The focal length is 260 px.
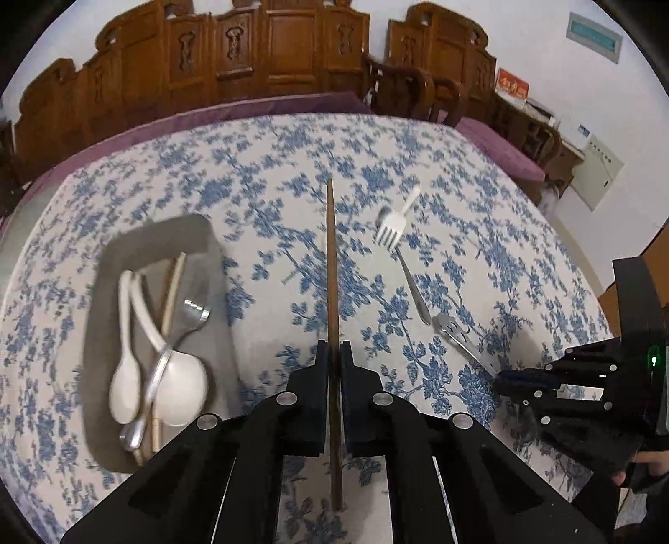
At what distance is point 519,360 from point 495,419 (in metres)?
0.073

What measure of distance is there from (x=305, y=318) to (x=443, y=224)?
8.73 inches

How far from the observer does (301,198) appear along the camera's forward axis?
30.7 cm

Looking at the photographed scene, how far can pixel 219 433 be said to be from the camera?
6.3 cm

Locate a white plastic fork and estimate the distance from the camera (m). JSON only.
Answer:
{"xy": [397, 218], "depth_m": 0.274}

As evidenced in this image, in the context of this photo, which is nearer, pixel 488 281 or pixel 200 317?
pixel 200 317

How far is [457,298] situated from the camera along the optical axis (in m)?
0.247

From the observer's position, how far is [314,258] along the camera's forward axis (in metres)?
0.256

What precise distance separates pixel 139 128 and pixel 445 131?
45.92 inches

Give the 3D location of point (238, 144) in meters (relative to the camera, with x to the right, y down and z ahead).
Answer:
(-0.168, -0.245, 0.381)

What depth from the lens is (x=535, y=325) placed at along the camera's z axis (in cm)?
23.8

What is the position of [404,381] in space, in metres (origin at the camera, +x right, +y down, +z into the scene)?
(0.058, 0.079, 0.196)

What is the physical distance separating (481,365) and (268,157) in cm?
39.8

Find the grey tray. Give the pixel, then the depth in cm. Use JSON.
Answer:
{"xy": [208, 234], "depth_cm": 21.5}

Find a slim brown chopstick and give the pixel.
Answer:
(330,260)

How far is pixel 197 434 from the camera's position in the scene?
0.198ft

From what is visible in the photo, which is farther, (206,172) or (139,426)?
(206,172)

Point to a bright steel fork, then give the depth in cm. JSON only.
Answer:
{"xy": [183, 330], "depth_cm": 19.6}

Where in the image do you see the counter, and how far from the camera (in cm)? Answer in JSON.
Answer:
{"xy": [418, 146], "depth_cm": 44.5}

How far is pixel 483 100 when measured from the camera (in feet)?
3.291

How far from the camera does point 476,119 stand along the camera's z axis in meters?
1.089

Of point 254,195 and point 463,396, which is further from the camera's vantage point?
point 254,195
